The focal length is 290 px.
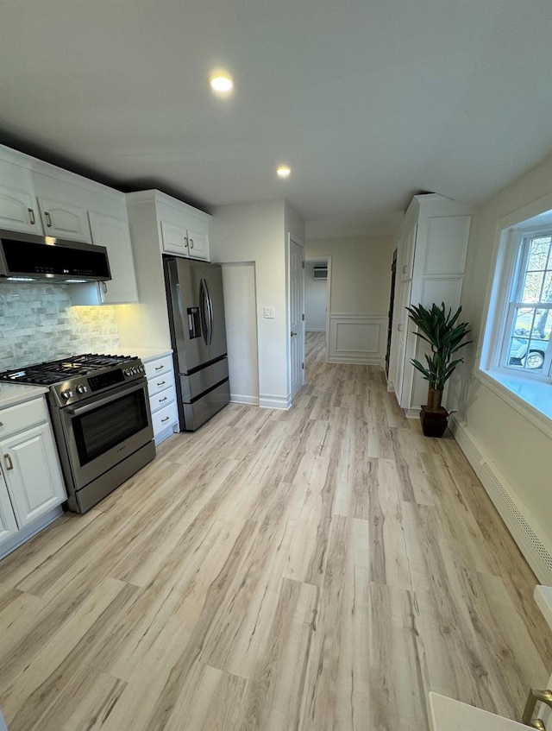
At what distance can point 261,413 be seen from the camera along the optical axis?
3760 mm

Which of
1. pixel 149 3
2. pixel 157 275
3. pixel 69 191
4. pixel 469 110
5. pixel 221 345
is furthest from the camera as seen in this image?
pixel 221 345

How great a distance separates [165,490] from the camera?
233cm

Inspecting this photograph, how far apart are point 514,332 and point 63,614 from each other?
11.6ft

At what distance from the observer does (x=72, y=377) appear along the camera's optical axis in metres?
1.98

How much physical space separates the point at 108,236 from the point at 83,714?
296 cm

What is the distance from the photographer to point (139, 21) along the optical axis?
1115mm

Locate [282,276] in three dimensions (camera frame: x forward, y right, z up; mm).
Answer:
(3469, 76, 1045)

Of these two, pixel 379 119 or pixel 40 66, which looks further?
pixel 379 119

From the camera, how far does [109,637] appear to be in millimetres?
1344

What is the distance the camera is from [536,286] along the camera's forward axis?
2.24 metres

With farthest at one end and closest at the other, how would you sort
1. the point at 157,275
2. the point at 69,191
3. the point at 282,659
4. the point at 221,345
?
the point at 221,345 → the point at 157,275 → the point at 69,191 → the point at 282,659

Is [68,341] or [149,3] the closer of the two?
[149,3]

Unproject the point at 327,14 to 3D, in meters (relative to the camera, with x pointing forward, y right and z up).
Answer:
(1.10, 0.19, 1.31)

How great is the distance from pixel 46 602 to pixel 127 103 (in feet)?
8.67

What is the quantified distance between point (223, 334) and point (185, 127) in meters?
2.24

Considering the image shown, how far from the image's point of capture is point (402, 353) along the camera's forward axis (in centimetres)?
368

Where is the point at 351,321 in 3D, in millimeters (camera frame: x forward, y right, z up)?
(6137, 1571, 916)

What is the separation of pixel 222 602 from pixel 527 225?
126 inches

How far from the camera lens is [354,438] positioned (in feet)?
10.1

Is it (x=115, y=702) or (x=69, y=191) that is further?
(x=69, y=191)

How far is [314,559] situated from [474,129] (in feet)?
9.06

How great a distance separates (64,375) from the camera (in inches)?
79.4
